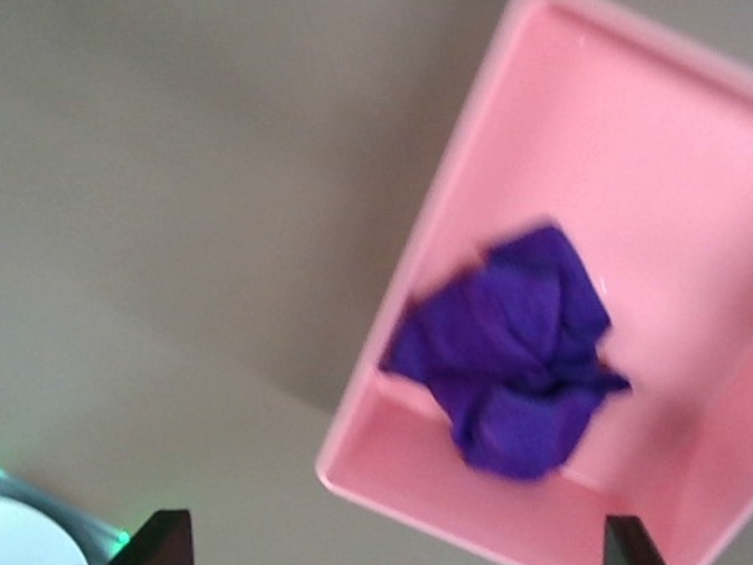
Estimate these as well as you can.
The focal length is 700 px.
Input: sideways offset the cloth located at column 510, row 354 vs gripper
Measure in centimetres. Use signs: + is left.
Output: -5.3
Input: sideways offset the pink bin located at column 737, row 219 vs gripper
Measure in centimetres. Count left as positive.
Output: -19.3
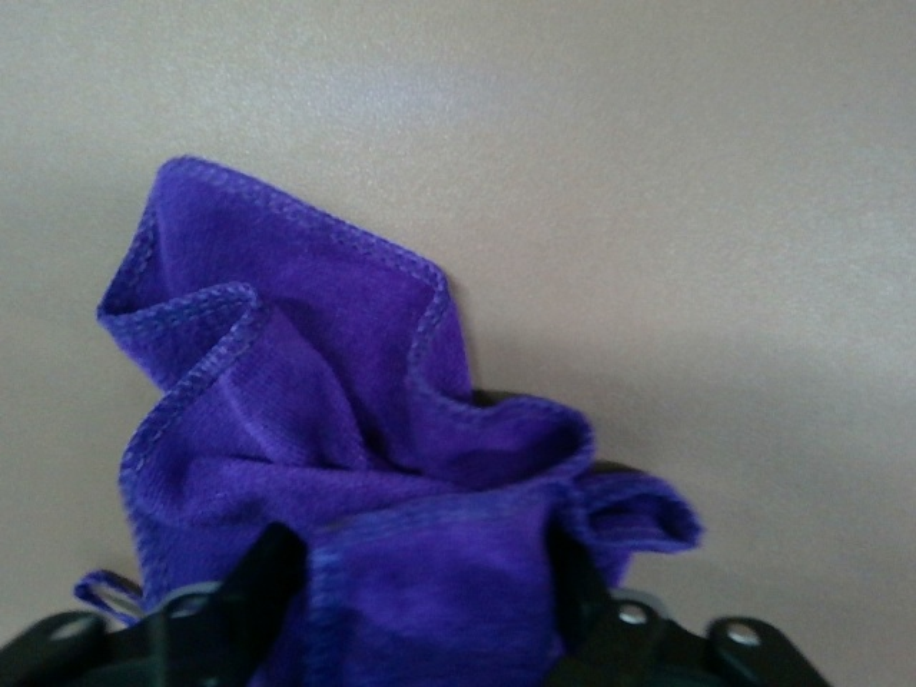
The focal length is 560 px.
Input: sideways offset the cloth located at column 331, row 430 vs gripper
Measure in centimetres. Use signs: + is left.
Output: +2.1
